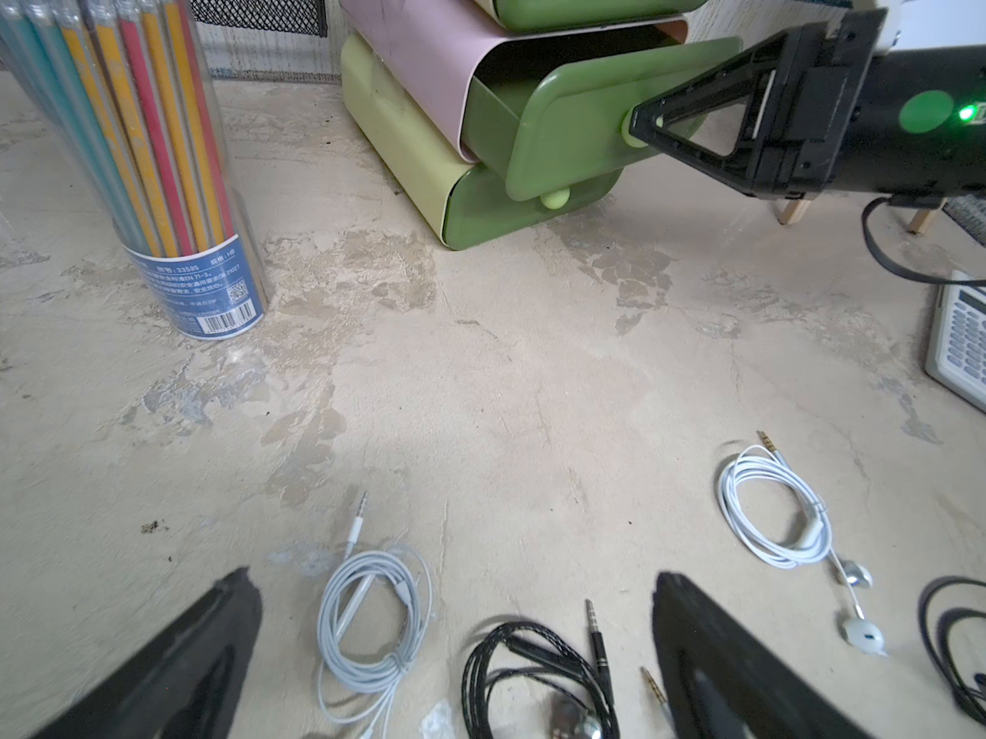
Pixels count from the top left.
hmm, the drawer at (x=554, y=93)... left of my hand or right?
right
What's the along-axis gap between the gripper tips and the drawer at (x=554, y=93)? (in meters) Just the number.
0.191
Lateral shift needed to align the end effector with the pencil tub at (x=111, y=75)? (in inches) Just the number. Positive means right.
-5.0
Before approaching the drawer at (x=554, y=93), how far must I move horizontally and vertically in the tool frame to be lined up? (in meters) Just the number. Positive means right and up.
[0.050, 0.106]
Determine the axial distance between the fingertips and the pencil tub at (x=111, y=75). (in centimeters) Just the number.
11.5
